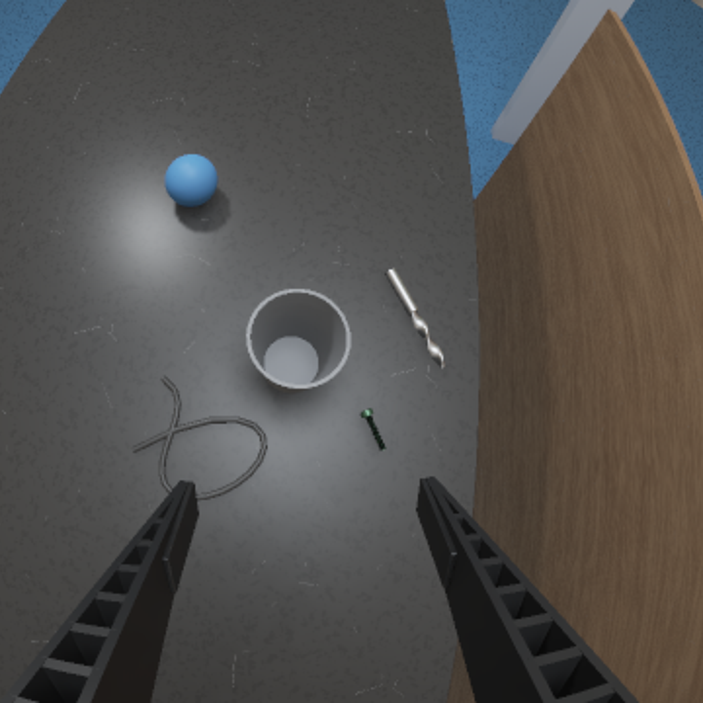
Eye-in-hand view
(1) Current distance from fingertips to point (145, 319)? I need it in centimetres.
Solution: Looks like 34.5cm.
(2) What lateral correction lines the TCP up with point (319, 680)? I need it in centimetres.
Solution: Estimate: 1.6cm right.
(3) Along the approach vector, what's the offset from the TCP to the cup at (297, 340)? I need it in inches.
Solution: Roughly 12.0in ahead of the tips.
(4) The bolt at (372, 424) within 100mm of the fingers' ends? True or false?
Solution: False.
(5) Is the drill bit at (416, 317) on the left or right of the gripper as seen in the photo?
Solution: Confirmed: right.
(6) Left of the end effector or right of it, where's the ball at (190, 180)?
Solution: left
